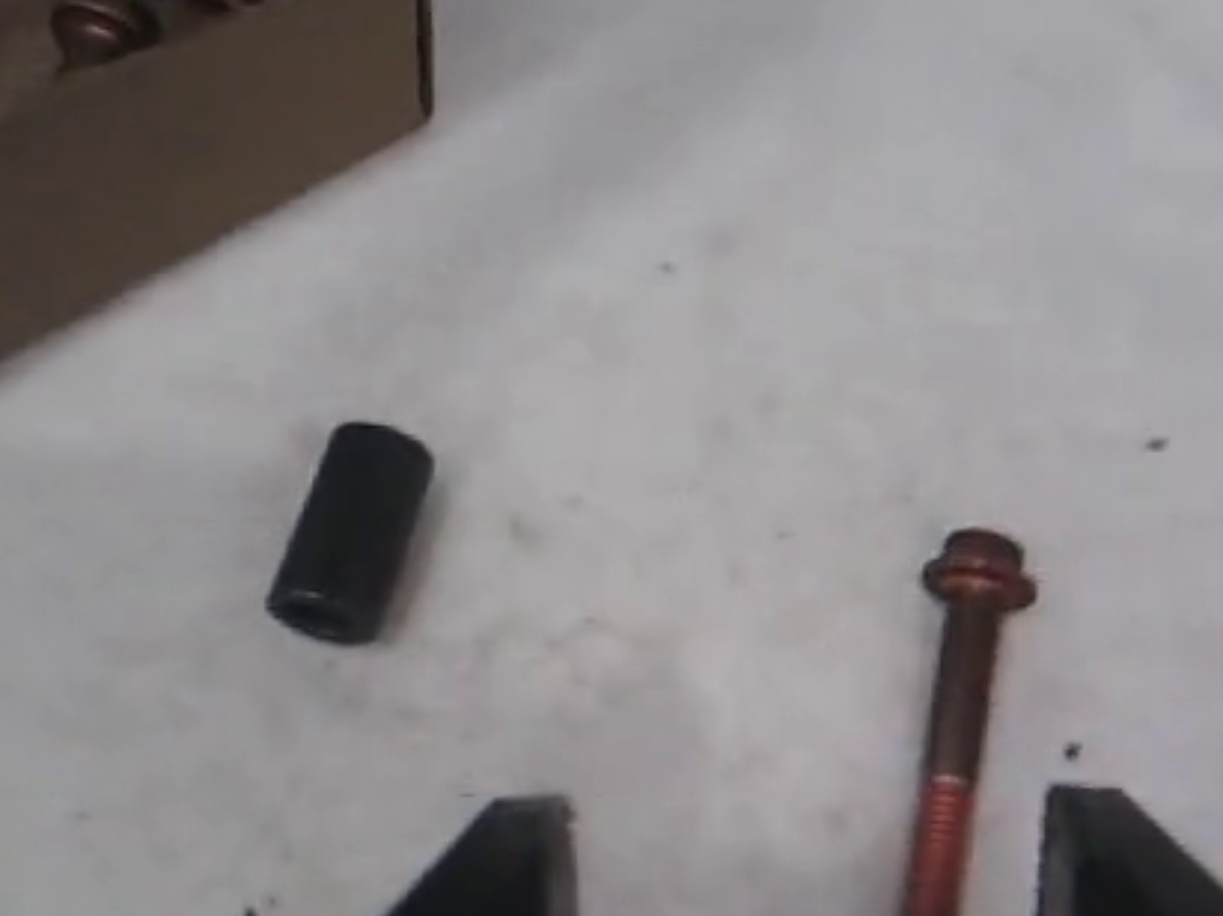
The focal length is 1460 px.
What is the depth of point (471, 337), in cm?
27.9
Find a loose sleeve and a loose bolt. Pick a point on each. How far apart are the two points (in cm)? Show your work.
Loose sleeve: at (349, 530), depth ≈ 23.6 cm
Loose bolt: at (953, 753), depth ≈ 24.7 cm
Gap across the image ≈ 10.5 cm
Depth gap = 24.7 − 23.6 = 1.1 cm
Distance = √(gap across the image² + depth gap²) = √(10.5² + 1.1²) = 10.6 cm
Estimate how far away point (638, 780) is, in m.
0.242
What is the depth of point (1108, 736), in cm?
26.6
